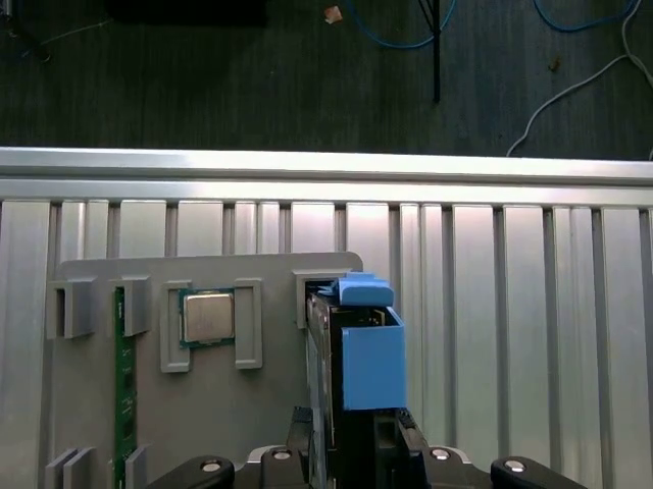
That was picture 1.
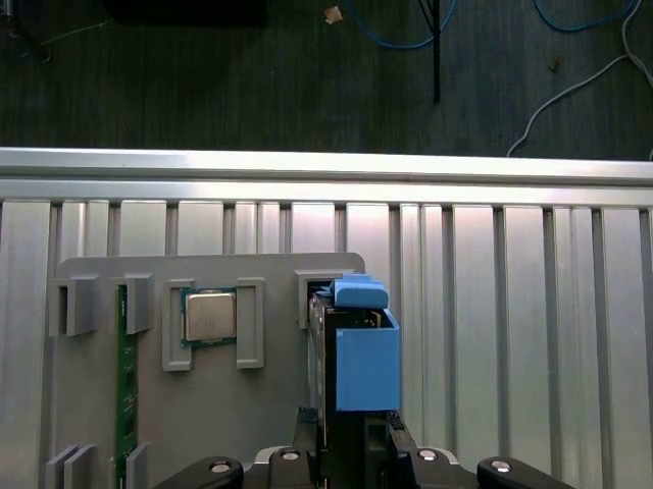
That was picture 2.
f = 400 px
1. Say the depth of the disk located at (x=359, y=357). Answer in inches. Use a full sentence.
Relative to the camera, the disk located at (x=359, y=357) sits at a depth of 4.8 inches.
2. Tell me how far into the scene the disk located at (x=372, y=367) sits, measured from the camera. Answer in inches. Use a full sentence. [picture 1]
From the lens, the disk located at (x=372, y=367) is about 4.8 inches away.
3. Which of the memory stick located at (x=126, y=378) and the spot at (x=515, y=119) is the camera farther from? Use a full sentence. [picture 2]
Ranking the memory stick located at (x=126, y=378) and the spot at (x=515, y=119) by depth, the farther comes out as the spot at (x=515, y=119).
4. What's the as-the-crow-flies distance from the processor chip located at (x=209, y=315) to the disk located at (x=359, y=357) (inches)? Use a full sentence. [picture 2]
The real-world distance between the processor chip located at (x=209, y=315) and the disk located at (x=359, y=357) is approximately 6.3 inches.
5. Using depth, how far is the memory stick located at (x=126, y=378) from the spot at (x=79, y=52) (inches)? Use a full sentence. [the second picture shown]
The spot at (x=79, y=52) lies at a distance from the memory stick located at (x=126, y=378) of about 46.9 inches.
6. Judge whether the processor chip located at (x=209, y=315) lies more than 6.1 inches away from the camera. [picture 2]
Yes.
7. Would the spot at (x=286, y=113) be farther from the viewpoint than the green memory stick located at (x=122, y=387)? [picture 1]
Yes.
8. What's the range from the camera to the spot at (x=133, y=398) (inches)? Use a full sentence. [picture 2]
The estimated depth of the spot at (x=133, y=398) from the camera is 10.0 inches.
